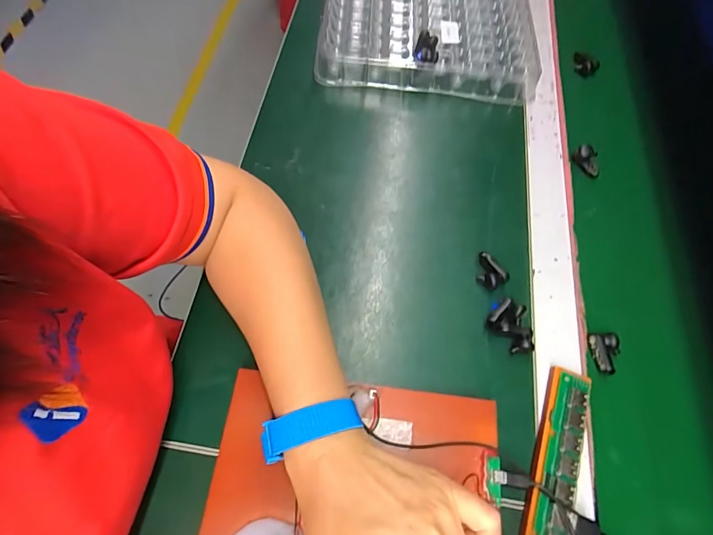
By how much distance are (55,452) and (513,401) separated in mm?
306

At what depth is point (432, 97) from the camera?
1.515 ft

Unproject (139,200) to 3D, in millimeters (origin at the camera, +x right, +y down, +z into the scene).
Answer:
(-123, -38, 225)

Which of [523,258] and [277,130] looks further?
[277,130]

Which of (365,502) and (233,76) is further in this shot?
(233,76)

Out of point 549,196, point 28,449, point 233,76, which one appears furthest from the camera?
point 233,76

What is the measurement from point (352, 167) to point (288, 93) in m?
0.136

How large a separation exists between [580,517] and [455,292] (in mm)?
187

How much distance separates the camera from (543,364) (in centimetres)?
32.9

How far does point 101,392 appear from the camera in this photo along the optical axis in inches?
8.74

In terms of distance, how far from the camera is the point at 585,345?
344 millimetres

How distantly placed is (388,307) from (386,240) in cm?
6.7

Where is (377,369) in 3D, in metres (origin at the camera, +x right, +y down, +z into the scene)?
(0.018, 0.085, 0.327)

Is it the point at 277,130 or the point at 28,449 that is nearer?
the point at 28,449

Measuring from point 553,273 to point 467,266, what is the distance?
0.081m

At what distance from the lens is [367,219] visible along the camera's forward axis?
389mm

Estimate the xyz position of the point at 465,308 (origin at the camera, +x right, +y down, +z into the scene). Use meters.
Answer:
(0.099, 0.037, 0.357)

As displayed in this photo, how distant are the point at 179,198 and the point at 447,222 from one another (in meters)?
0.249

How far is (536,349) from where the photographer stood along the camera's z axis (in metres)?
0.334

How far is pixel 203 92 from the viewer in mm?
1727

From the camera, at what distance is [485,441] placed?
0.961ft

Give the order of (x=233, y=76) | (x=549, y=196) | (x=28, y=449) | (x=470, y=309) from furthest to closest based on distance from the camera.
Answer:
(x=233, y=76)
(x=549, y=196)
(x=470, y=309)
(x=28, y=449)

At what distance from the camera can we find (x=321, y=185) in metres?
0.399
